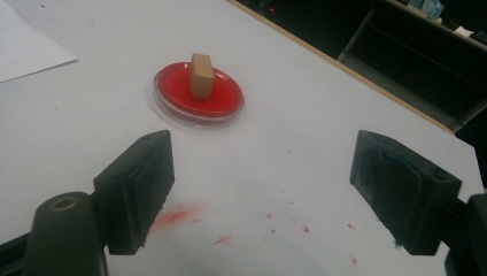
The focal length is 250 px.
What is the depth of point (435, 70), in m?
1.378
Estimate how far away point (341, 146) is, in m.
0.257
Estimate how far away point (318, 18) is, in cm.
163.5
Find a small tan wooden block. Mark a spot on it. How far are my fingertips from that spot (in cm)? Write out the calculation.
Where the fingertips would meet: at (262, 152), depth: about 11.2 cm
Small tan wooden block: at (201, 77), depth: about 18.9 cm
Ahead = object depth - fingertip depth = 18.9 - 11.2 = 7.7 cm
Right of the fingertips: about -4.0 cm
Down from the fingertips: about -5.2 cm
Distance = sqrt(ahead^2 + right^2 + down^2) = sqrt(7.7^2 + (-4.0)^2 + (-5.2)^2) = 10.1 cm
